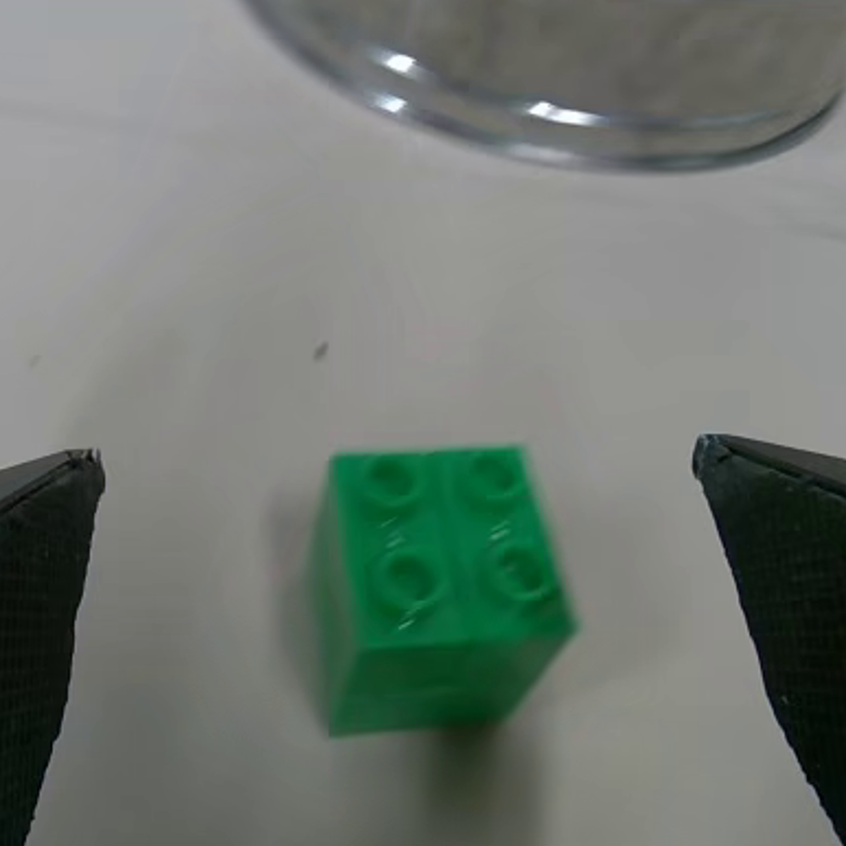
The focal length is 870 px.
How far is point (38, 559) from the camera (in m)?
0.081
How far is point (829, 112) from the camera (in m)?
0.280
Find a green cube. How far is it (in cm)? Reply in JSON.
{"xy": [448, 584], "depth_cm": 11.6}
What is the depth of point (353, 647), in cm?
11.6
